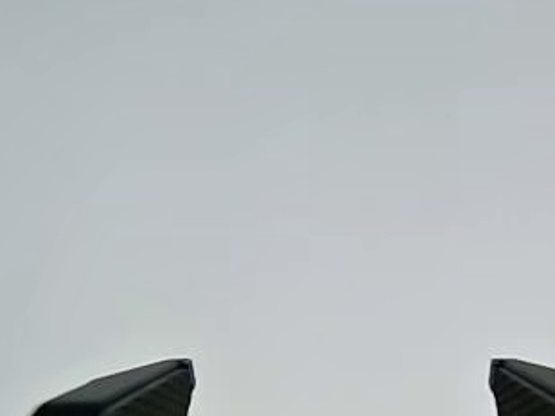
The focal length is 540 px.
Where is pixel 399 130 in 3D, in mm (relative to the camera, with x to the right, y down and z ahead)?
(177, -111, 809)

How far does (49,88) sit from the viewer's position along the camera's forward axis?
1.014m

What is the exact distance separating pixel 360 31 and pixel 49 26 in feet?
1.702

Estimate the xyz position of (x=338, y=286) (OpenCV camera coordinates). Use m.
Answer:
(0.091, 0.116, 0.810)

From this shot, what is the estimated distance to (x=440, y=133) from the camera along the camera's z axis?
2.585 feet

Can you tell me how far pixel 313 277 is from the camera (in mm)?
825

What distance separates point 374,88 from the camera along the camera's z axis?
829 mm

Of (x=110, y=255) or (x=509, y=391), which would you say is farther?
(x=110, y=255)

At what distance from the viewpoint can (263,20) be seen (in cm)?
89.8

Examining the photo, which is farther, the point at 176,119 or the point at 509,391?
the point at 176,119

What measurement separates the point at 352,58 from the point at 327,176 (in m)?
0.171

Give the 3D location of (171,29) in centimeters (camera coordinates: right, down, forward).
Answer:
(-15.8, -26.7, 94.8)

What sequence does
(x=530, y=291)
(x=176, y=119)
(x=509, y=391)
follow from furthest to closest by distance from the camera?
(x=176, y=119), (x=530, y=291), (x=509, y=391)

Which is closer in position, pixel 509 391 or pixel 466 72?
pixel 509 391

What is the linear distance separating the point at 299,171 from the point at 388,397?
0.366m

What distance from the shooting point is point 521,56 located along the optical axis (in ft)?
2.512

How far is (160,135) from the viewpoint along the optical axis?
3.075 ft

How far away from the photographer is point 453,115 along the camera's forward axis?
0.786 meters

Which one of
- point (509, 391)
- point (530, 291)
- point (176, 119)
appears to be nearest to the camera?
point (509, 391)

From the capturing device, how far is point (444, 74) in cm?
79.7

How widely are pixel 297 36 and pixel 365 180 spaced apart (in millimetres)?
235

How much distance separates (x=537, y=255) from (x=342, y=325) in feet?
0.974
